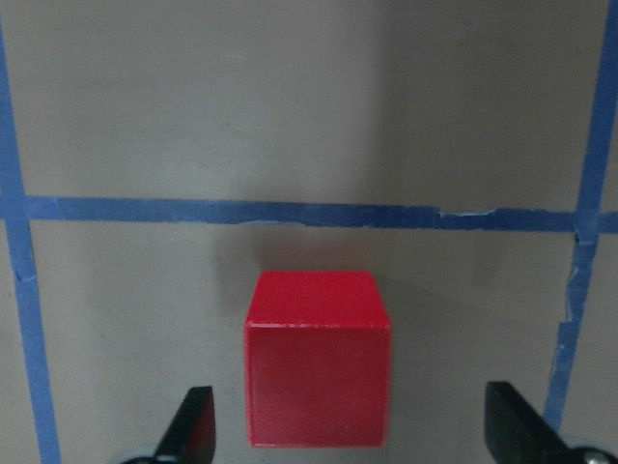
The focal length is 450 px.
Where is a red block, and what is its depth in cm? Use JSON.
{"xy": [316, 326], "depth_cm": 15.0}
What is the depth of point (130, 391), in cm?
20.9
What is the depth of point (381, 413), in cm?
15.6
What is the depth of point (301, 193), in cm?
18.6
